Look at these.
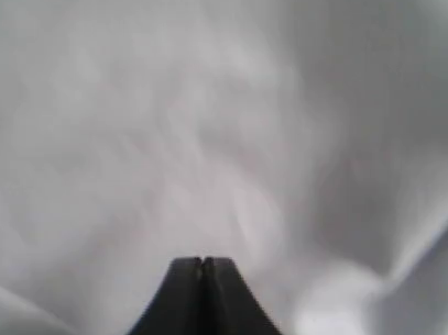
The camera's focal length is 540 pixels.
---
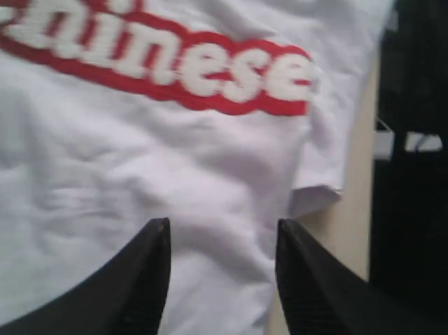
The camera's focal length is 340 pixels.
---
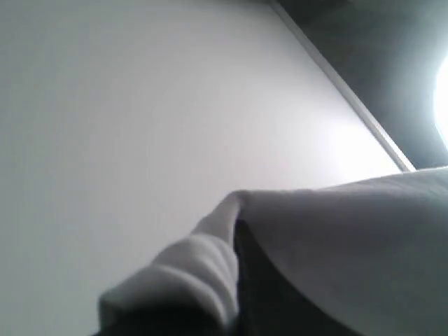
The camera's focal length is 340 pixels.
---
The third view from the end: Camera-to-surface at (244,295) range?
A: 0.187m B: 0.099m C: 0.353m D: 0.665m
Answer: B
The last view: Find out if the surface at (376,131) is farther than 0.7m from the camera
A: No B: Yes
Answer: B
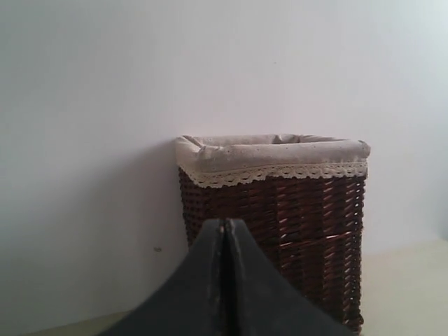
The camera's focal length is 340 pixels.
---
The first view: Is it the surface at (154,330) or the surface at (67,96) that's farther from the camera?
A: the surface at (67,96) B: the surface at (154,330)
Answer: A
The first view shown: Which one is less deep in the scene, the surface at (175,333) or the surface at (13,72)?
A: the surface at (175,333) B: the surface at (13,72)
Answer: A
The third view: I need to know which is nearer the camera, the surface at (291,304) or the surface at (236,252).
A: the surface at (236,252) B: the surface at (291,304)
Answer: B
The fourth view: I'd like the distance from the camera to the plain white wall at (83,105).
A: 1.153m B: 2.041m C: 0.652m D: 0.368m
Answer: C
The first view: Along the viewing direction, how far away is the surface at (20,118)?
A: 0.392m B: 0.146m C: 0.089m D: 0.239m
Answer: B
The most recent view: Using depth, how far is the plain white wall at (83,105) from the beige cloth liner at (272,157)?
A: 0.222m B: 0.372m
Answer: B
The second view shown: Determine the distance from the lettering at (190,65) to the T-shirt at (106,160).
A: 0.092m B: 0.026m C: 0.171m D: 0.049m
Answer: A
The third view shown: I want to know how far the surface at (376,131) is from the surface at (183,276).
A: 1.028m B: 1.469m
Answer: B
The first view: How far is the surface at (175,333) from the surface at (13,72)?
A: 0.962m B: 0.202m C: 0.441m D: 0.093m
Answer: D
